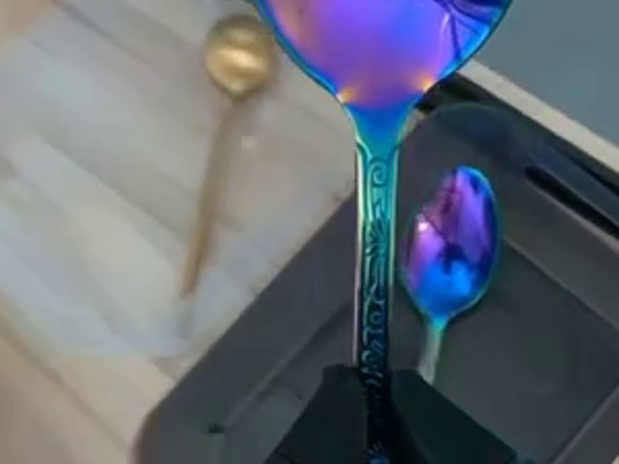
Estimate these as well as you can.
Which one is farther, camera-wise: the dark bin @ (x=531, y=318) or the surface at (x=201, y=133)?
the surface at (x=201, y=133)
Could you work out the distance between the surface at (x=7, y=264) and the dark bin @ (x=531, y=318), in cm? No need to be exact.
27 cm
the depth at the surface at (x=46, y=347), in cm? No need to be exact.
34 cm
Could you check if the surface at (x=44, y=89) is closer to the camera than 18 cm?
no
